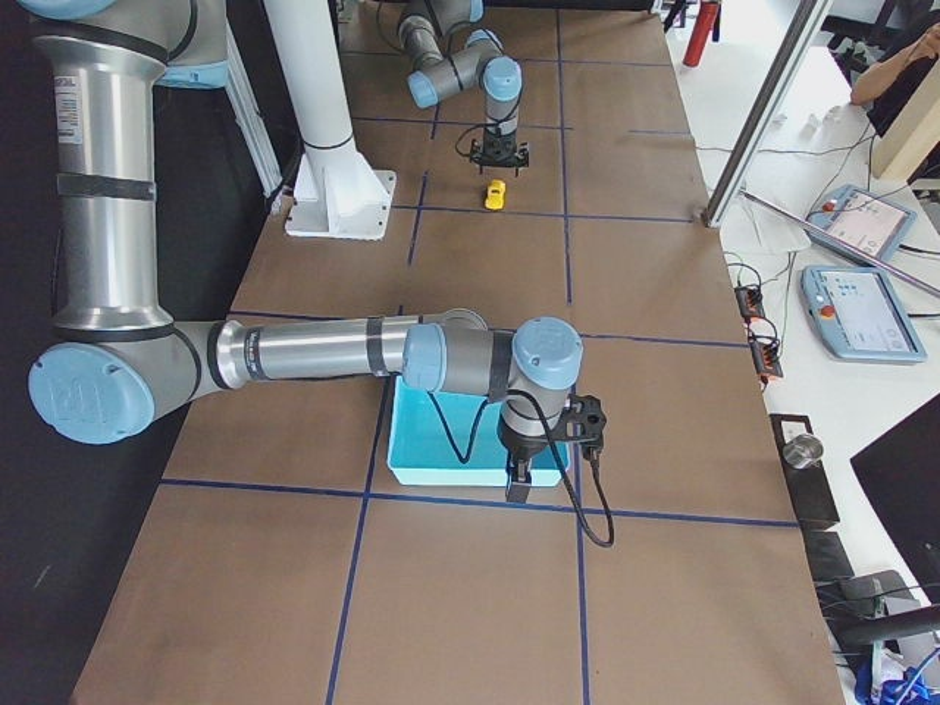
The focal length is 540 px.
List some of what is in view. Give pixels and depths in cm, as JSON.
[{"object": "red cylinder bottle", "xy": [699, 35], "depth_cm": 202.1}, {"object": "aluminium frame post", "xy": [807, 22], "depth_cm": 101.8}, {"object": "small metal cup", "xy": [802, 450], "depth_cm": 108.7}, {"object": "turquoise plastic bin", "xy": [436, 439], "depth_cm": 107.3}]
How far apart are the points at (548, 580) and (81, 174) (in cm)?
87.5
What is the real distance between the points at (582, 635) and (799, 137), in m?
1.795
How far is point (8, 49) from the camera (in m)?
0.702
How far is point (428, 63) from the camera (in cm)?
120.9
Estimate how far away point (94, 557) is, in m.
1.016
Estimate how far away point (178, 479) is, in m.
1.040
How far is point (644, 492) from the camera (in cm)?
102.9
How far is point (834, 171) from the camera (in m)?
1.729
